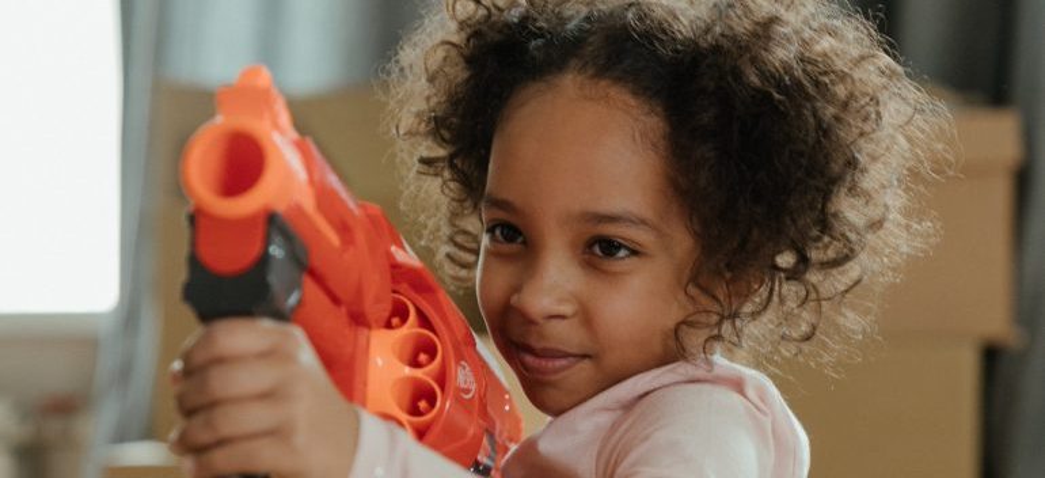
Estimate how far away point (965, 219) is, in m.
1.955
